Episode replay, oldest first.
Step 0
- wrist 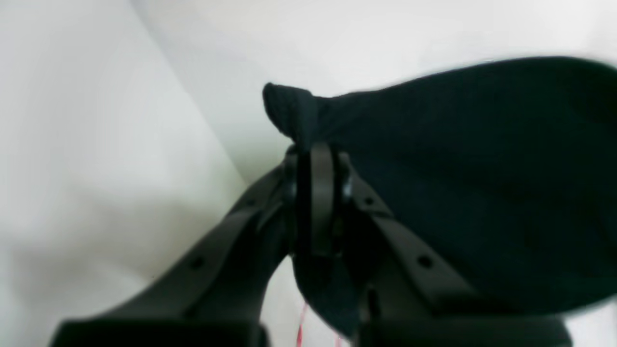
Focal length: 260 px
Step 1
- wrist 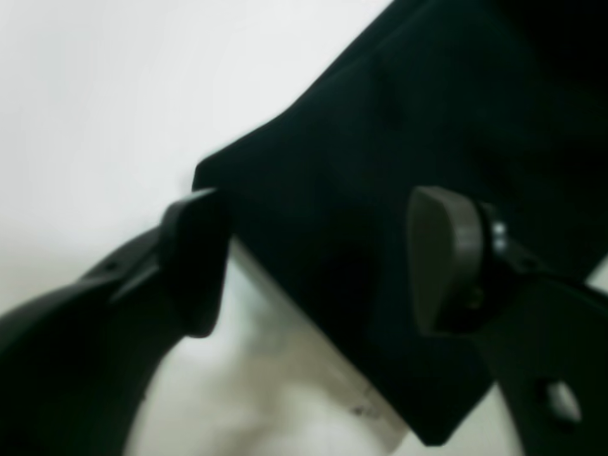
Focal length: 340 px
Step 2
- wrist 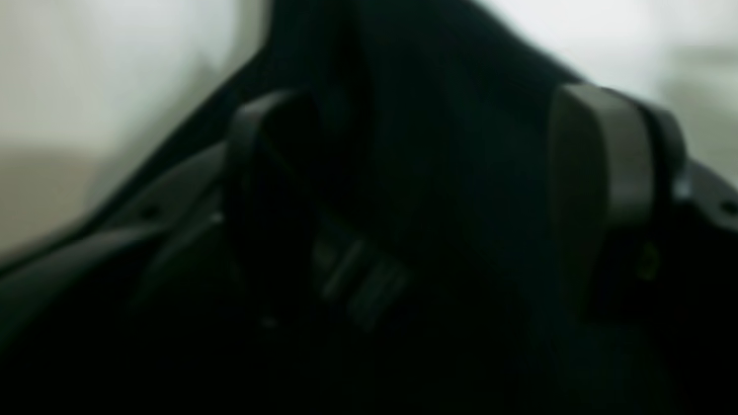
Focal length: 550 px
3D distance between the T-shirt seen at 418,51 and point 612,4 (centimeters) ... 8.2
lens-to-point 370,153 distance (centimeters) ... 16.8
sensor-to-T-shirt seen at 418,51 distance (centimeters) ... 17.0
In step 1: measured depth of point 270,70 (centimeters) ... 18.1
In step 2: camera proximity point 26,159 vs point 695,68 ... point 695,68
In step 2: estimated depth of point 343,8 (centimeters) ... 17.5
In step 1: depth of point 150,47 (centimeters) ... 19.5
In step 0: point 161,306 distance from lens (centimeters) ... 5.2
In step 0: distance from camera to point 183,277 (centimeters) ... 5.8
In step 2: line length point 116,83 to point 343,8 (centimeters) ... 9.7
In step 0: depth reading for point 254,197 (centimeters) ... 9.2
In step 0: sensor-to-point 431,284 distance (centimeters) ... 5.7
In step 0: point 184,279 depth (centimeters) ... 5.8
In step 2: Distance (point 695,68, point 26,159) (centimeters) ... 24.6
